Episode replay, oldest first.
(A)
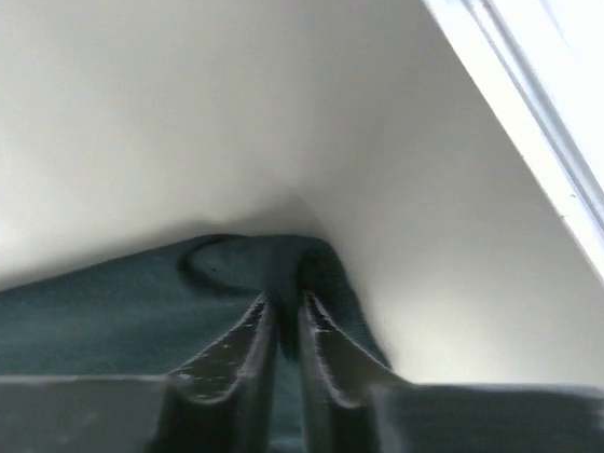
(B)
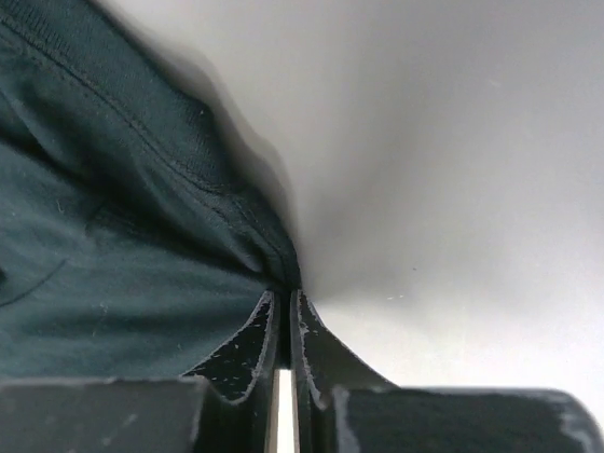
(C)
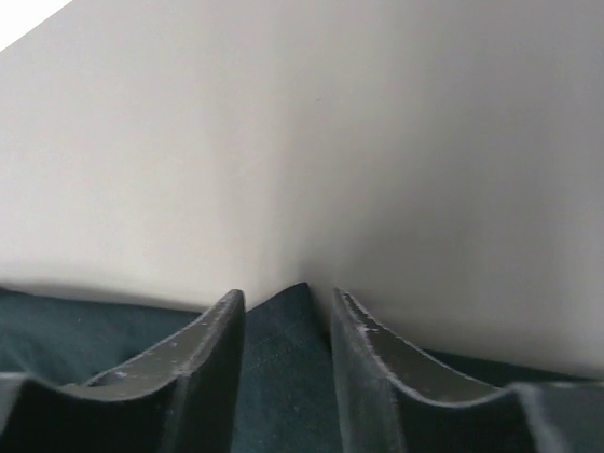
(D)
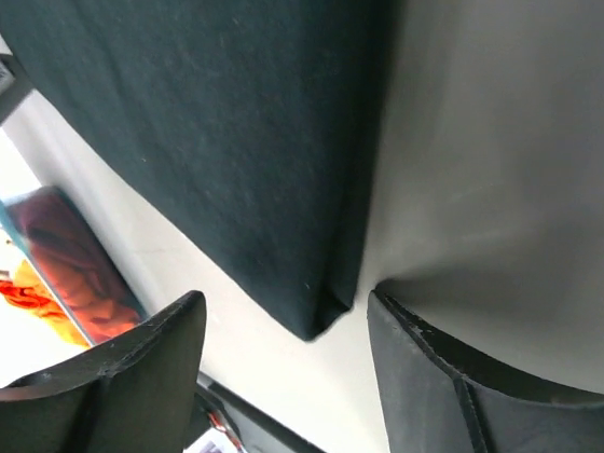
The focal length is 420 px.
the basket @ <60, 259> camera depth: 55.1 centimeters.
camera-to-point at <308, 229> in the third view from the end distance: 13.4 centimeters.
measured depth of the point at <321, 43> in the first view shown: 11.7 centimeters.
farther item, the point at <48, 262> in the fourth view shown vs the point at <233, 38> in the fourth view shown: The point at <48, 262> in the fourth view shown.
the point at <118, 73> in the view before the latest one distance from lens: 19.9 centimeters.
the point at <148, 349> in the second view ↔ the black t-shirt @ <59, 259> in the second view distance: 5.6 centimeters.
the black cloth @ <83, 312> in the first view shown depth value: 17.4 centimeters.
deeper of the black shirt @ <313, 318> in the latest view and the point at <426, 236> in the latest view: The black shirt @ <313, 318> in the latest view.
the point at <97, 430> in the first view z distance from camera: 3.0 centimeters.
